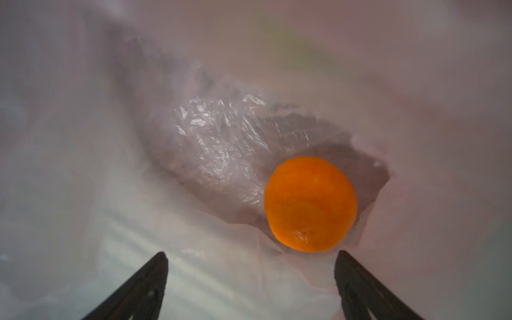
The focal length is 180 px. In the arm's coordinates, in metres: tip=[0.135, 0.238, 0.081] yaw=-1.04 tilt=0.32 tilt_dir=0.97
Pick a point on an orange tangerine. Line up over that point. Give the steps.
Orange tangerine: pixel (310, 203)
Where the gripper would land: (263, 206)
Gap right in the picture ≈ 0.033 m
Gap up in the picture ≈ 0.017 m
Picture right, in the arm's axes = (cos(yaw), sin(yaw)) = (cos(-1.04), sin(-1.04)) = (0.506, -0.862)
Picture up, in the arm's axes = (-sin(yaw), cos(yaw)) = (0.862, 0.506)
Move = gap right × picture right + gap up × picture up = 0.033 × (0.506, -0.862) + 0.017 × (0.862, 0.506) = (0.031, -0.020) m
Target = tip + move = (0.135, 0.238) + (0.031, -0.020) = (0.166, 0.218) m
Length of the move = √(0.031² + (-0.020)²) = 0.037 m
Lined up before moving (within 0.02 m)? 0.037 ≥ 0.02, so no
